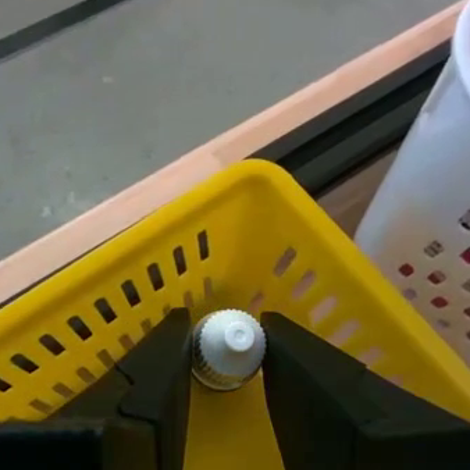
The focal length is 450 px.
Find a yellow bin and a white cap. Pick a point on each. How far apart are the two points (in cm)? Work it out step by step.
Yellow bin: pixel (244, 248), depth ≈ 12.1 cm
White cap: pixel (228, 334), depth ≈ 9.4 cm
Gap across the image ≈ 1.9 cm
Depth gap = 12.1 − 9.4 = 2.7 cm
Distance = √(gap across the image² + depth gap²) = √(1.9² + 2.7²) = 3.3 cm
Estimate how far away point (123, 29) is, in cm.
133.7
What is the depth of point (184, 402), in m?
0.086
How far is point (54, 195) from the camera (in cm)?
112.2
